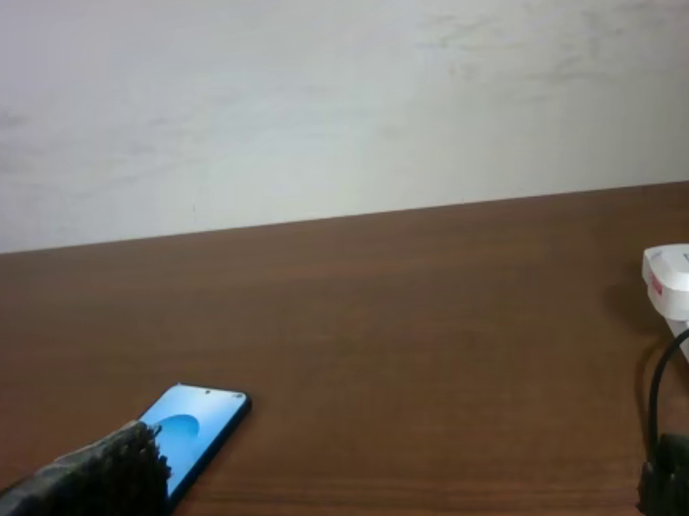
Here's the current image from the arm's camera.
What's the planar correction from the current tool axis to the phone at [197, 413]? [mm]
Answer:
left 148 / down 171
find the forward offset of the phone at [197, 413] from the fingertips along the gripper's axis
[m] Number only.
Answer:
0.207
